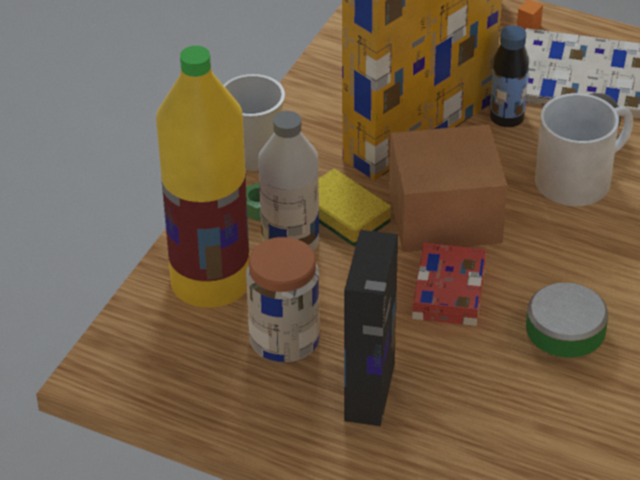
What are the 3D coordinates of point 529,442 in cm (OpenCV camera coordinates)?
(21.1, 20.4, 188.6)

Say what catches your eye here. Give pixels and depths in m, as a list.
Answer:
- mug (578,161): 2.094 m
- bottle (510,78): 2.191 m

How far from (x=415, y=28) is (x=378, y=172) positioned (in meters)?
0.187

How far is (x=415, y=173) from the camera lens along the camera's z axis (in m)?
2.051

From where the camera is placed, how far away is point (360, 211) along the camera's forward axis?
82.63 inches

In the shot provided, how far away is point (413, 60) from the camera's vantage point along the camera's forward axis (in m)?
2.105

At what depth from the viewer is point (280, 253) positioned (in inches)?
75.41

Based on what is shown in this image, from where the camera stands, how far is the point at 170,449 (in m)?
1.898

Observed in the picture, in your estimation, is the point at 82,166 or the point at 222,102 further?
the point at 82,166

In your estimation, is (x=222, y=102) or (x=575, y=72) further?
(x=575, y=72)

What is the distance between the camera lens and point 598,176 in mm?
2118

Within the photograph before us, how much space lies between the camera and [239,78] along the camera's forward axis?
2.168m

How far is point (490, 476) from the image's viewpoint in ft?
6.086

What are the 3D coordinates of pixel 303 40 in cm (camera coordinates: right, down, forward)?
(-3.1, -37.6, 352.8)

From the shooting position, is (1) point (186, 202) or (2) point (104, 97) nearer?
(1) point (186, 202)

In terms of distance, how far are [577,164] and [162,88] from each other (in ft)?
4.798

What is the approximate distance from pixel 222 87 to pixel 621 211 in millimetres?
524

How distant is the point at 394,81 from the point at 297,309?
0.329m
